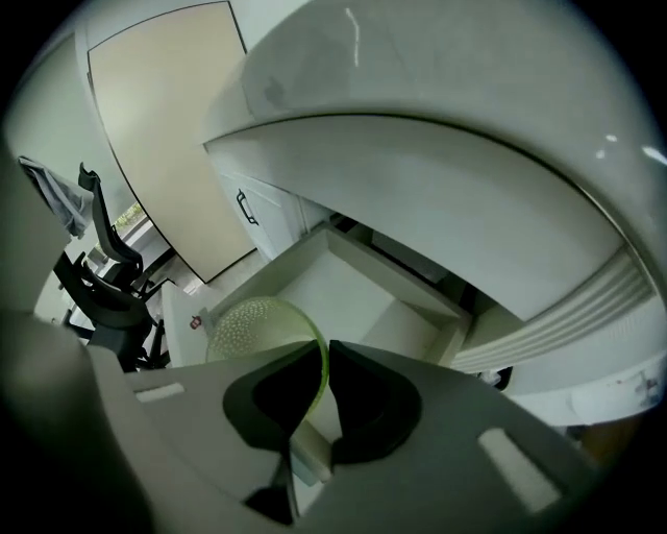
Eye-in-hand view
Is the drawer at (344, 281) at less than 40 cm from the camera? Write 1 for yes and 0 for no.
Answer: 1
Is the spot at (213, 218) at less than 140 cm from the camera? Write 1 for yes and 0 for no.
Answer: 1
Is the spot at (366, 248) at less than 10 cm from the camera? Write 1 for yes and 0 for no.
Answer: 0
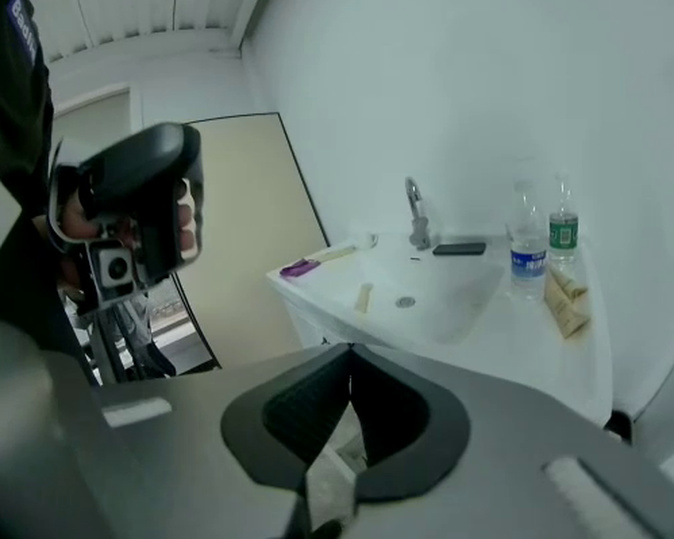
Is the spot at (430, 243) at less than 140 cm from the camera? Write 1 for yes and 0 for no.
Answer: 1
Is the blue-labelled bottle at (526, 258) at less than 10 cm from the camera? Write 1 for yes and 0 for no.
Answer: 0
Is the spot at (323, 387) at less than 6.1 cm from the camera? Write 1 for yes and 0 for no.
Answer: 0
